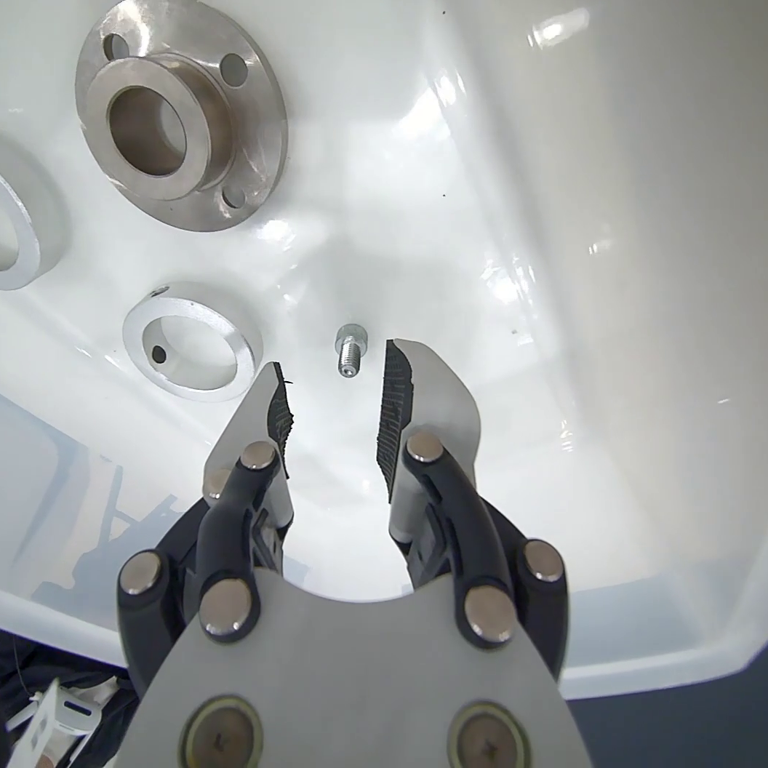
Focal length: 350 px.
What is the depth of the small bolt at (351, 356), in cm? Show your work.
Real size: about 2.1 cm
Edges: (351, 324), (351, 377)
Apparent size = 377 - 324 = 53 px
Depth = focal length * real size / apparent size = 350 * 2.1 / 53 = 13.9 cm
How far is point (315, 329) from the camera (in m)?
0.141
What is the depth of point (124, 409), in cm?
18.1
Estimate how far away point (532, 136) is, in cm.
9.3
